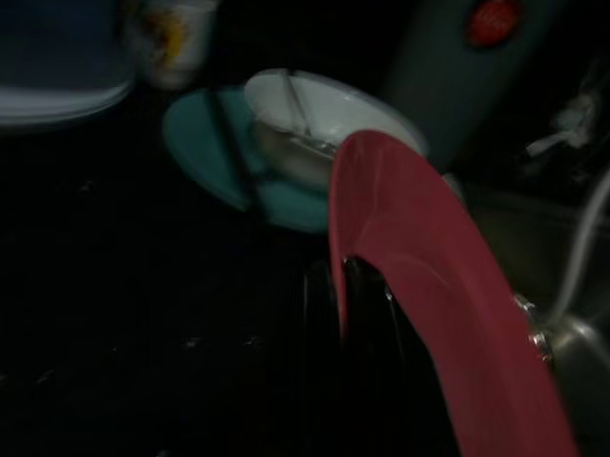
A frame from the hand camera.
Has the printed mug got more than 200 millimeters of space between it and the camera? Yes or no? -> Yes.
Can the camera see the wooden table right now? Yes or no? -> No.
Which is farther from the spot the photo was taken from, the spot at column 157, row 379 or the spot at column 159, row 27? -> the spot at column 159, row 27
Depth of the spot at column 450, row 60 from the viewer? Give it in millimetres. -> It's roughly 351 millimeters from the lens.
